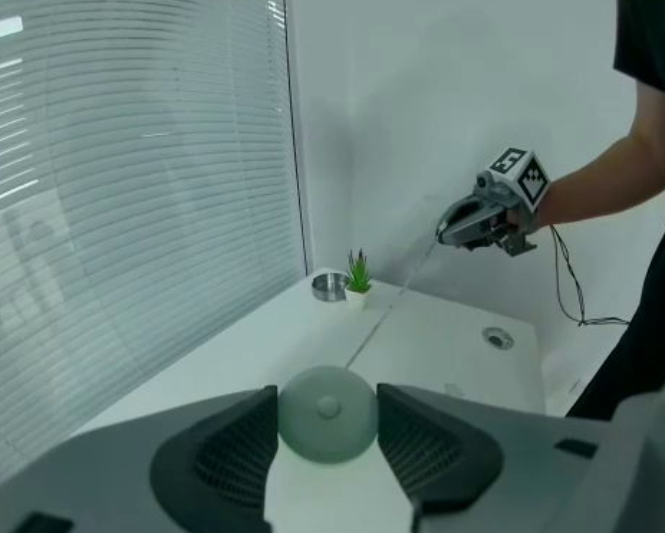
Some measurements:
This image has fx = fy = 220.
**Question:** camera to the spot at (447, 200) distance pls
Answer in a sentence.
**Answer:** The distance between the lens and the spot at (447, 200) is 66.0 cm.

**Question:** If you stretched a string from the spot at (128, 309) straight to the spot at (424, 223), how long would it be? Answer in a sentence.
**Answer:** Going straight from the spot at (128, 309) to the spot at (424, 223) covers 85.7 cm.

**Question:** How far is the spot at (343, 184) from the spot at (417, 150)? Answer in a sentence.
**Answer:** The vector from the spot at (343, 184) to the spot at (417, 150) has a length of 28.4 cm.

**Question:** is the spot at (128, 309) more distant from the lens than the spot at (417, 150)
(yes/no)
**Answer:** no

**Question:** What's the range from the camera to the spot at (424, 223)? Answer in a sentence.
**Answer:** The spot at (424, 223) has a depth from the camera of 73.0 cm.

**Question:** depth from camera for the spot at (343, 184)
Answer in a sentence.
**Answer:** In camera coordinates, the spot at (343, 184) has a depth of 78.8 cm.

